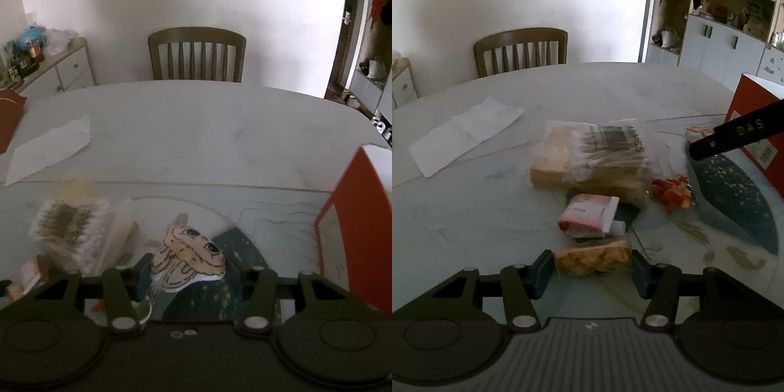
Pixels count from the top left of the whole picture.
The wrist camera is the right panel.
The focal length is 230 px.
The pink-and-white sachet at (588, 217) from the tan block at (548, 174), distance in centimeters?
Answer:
Looks like 6.4 centimeters.
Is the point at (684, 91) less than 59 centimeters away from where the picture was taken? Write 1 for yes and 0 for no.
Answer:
1
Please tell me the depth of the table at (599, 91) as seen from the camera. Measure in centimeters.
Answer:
Approximately 37.8 centimeters.
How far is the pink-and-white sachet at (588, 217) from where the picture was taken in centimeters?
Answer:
About 16.8 centimeters from the camera.
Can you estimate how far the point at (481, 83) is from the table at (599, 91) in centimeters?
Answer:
Roughly 25.5 centimeters in a straight line.
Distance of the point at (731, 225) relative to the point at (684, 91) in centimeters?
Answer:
35.5 centimeters or so.
